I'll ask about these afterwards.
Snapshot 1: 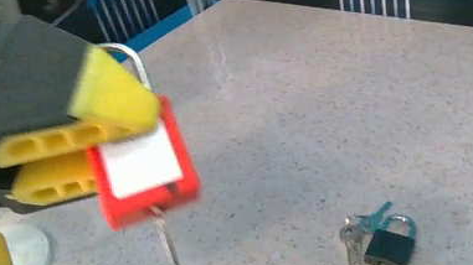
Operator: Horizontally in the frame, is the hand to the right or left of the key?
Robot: left
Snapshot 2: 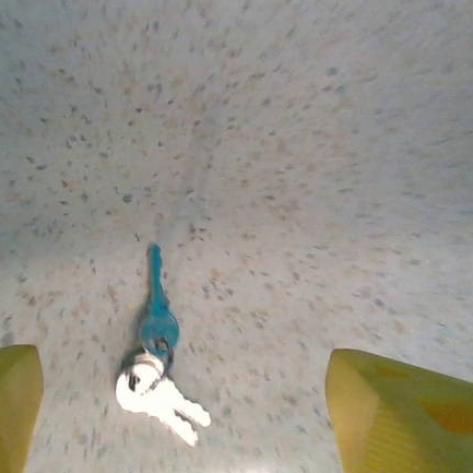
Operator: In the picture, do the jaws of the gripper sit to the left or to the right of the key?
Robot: right
